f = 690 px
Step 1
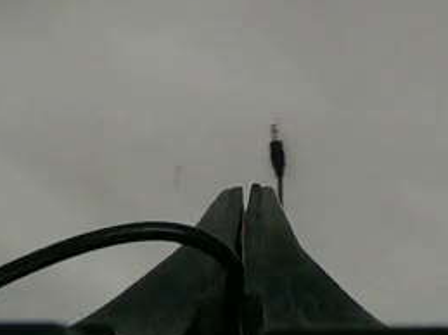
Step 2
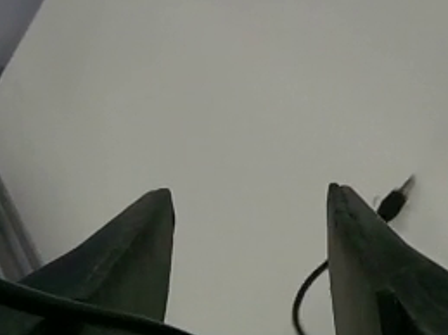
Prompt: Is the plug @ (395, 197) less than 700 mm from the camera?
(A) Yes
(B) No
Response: A

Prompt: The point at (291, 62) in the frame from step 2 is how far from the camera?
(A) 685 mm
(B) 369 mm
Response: B

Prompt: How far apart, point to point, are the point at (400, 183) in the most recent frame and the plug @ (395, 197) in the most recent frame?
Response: 7 mm.

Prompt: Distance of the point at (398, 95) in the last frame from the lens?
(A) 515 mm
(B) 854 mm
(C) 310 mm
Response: C

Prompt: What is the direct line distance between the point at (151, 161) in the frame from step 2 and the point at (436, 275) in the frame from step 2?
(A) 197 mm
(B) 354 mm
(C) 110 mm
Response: B

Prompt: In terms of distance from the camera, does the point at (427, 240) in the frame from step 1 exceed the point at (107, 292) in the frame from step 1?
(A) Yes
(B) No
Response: B

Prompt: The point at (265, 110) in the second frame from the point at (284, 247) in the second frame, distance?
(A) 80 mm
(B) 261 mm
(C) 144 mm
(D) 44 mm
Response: A

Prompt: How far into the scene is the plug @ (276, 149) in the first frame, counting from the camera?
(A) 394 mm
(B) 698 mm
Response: A

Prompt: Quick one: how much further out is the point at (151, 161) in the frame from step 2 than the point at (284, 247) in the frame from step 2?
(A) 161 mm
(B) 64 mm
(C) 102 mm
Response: C

